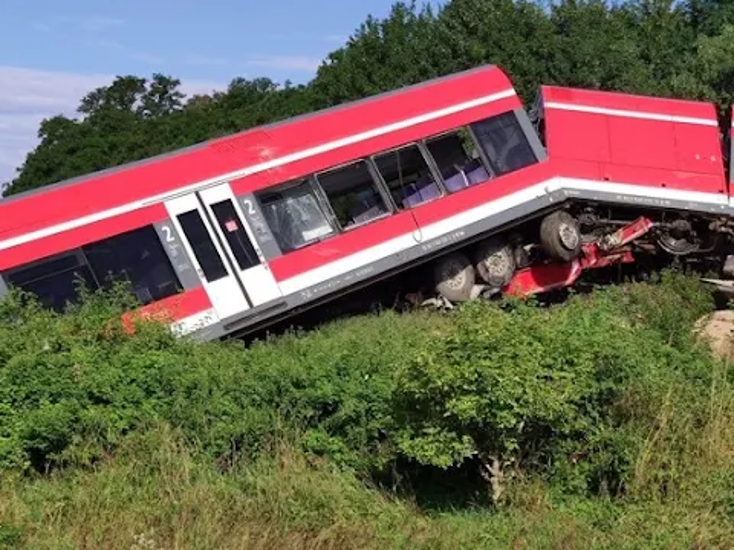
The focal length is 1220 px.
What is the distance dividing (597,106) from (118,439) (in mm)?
10251

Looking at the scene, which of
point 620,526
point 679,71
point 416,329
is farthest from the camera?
point 679,71

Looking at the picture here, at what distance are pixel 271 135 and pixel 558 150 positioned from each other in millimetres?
4108

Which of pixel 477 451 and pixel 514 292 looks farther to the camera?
pixel 514 292

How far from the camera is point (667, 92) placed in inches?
1106

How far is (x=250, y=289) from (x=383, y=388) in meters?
5.74

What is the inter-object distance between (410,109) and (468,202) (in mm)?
1490

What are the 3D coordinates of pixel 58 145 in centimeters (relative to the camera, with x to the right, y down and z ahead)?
(-1093, -458, 4312)

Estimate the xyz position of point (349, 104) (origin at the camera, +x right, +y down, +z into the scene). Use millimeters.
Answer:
(-237, -2297, 16375)

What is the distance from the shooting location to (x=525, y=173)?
1673 cm

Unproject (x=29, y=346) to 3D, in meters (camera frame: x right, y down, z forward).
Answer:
(-3.03, 0.64, 10.91)

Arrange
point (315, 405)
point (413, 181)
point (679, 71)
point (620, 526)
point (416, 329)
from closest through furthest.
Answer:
point (620, 526), point (315, 405), point (416, 329), point (413, 181), point (679, 71)

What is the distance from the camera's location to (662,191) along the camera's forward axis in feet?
55.8

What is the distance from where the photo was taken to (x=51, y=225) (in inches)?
564

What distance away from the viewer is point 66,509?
8.14 meters

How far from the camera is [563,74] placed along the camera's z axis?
90.5 ft

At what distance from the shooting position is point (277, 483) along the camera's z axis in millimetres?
8359

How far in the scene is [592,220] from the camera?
56.3ft

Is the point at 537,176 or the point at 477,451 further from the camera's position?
the point at 537,176

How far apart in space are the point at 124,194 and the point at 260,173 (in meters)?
1.76

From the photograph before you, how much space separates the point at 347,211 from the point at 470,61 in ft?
43.4

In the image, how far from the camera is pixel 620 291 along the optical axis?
593 inches

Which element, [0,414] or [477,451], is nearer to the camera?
[477,451]
